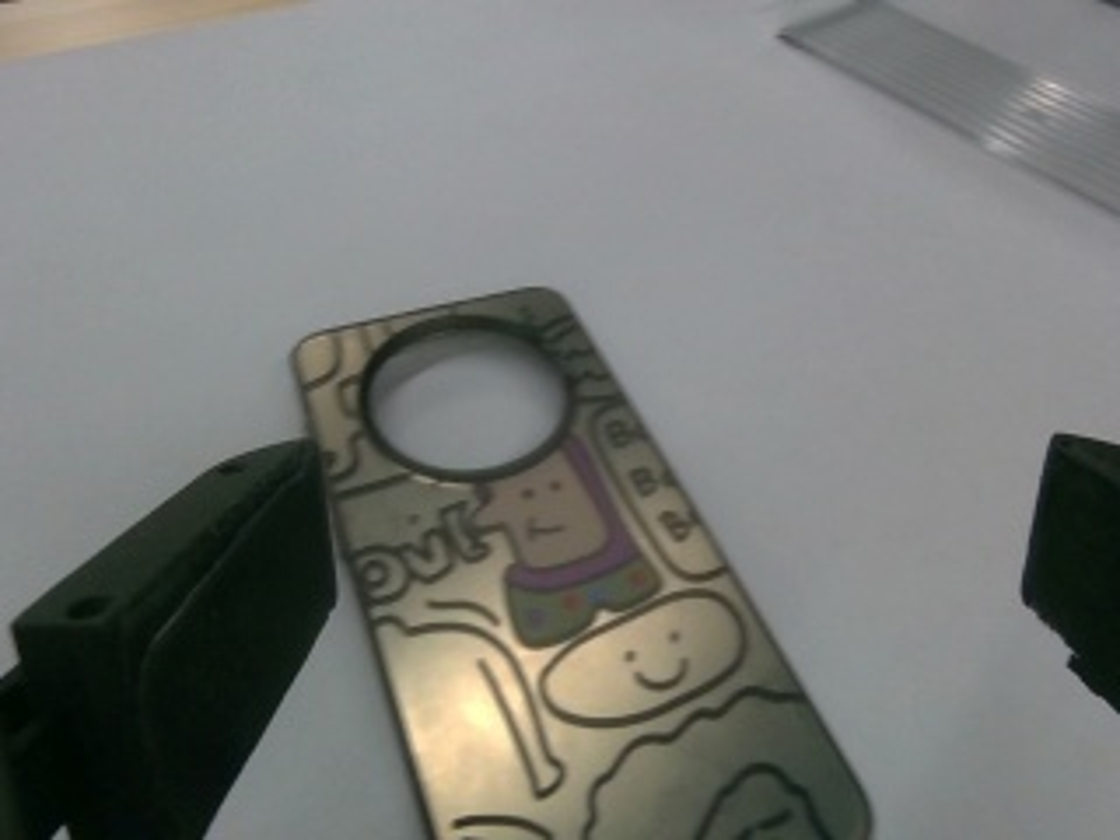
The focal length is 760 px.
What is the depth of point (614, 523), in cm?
17.8
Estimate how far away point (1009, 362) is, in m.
0.250
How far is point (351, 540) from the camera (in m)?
0.168
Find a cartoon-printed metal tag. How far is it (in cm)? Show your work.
Position in the image: (610, 719)
Edges: (378, 654), (711, 546)
Apparent size = sqrt((711 - 378)**2 + (654 - 546)**2) = 350 px
Real size ~ 7.6 cm
Distance = focal length * real size / apparent size = 760 * 7.6 / 350 = 16.5 cm
